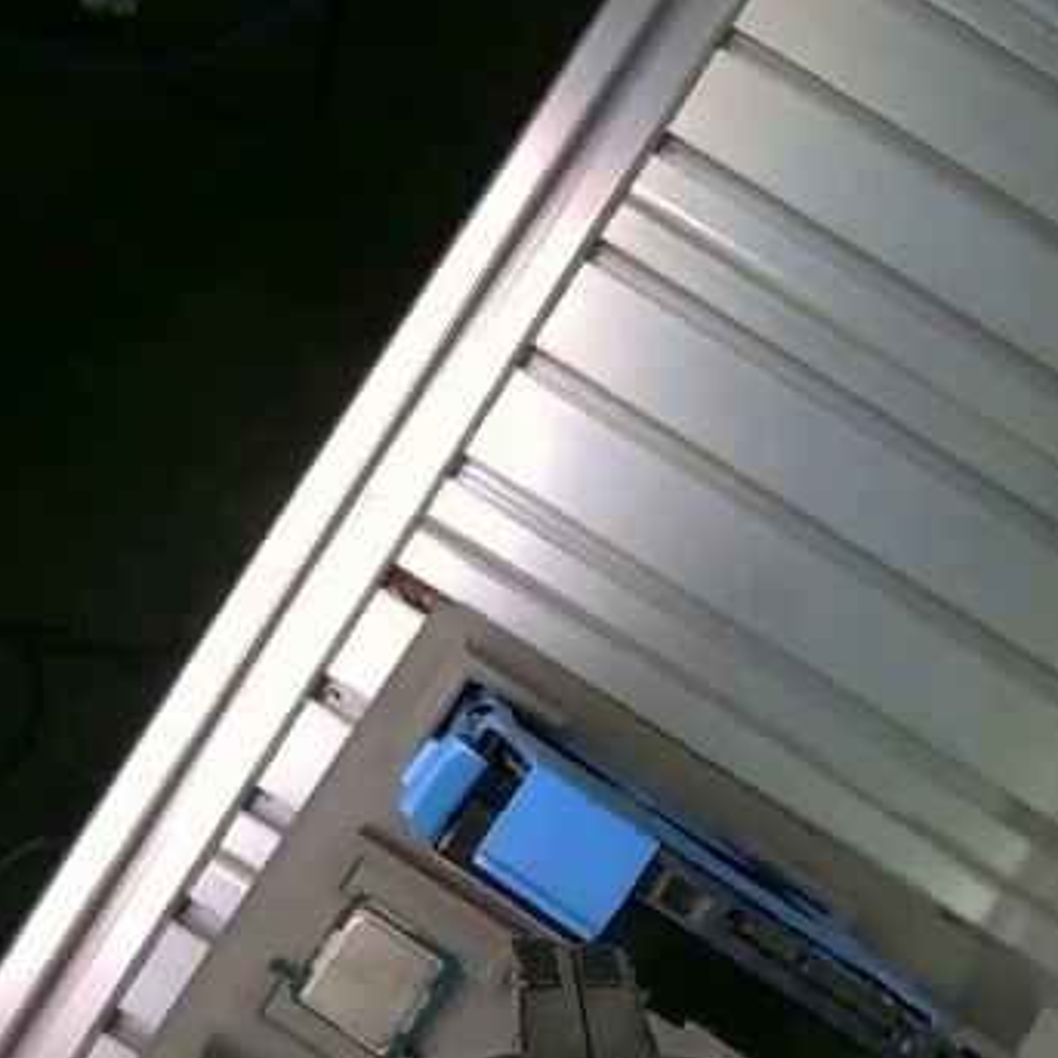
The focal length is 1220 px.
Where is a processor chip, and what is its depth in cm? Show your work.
Position in the image: (374, 979)
Edge pixels: (321, 944), (423, 1014)
Size in the image = √((423 - 321)² + (1014 - 944)²) = 124 px
True size ≈ 3.6 cm
Distance from the camera = focal length × true size / size in the image = 1220 × 3.6 / 124 = 35.4 cm
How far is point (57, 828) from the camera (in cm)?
119.9
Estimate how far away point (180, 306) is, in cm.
120.7
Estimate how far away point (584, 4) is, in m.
1.218
